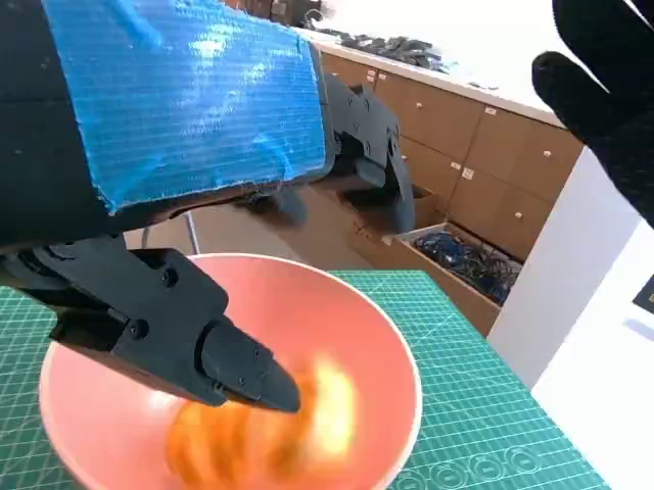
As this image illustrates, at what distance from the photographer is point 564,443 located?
1.076 ft

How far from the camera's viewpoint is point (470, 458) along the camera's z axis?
11.70 inches

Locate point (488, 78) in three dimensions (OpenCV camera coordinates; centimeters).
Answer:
(73.5, -76.4, 179.1)

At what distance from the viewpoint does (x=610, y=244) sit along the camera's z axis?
2.404 ft

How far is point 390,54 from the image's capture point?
7.140 ft

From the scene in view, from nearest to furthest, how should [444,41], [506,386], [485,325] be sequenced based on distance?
[506,386]
[485,325]
[444,41]

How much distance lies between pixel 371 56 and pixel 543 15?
2.733 feet

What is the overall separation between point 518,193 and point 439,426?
143.9cm

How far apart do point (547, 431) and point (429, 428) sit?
107mm

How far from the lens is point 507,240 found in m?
1.610

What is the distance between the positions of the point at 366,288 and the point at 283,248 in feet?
4.498

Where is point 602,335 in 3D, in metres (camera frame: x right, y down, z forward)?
(0.606, 0.192, 0.869)

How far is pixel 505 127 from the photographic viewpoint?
1551mm

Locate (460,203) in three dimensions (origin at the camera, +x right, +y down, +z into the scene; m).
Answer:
(0.591, -0.193, 1.757)

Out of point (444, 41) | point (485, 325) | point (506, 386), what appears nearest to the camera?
point (506, 386)

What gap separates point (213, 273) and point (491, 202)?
1.564 meters

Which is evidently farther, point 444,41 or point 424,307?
point 444,41

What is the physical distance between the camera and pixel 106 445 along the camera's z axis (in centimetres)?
18.9

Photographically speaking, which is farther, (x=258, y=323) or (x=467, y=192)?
(x=467, y=192)

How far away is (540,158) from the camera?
4.809 ft

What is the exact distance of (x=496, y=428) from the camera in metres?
0.327

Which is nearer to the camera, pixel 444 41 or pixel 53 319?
pixel 53 319

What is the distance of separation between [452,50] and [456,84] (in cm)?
38.5
